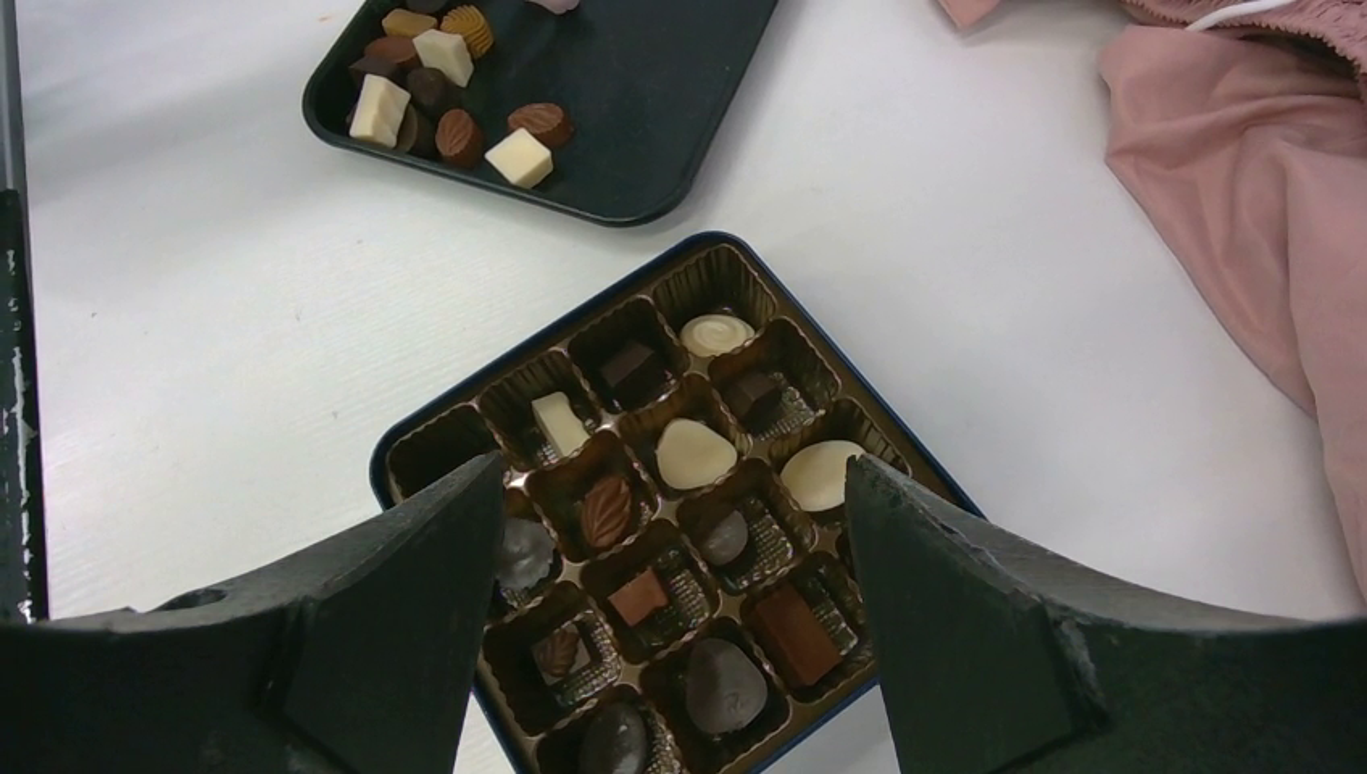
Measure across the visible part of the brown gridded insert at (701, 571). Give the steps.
Physical size ≈ 17.8 cm
Edges: (555, 334), (800, 733)
Apparent size = sqrt((800 - 555)^2 + (733 - 334)^2) = 468 px
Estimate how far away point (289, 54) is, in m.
0.444
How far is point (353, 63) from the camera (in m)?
0.413
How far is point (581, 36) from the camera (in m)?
0.425
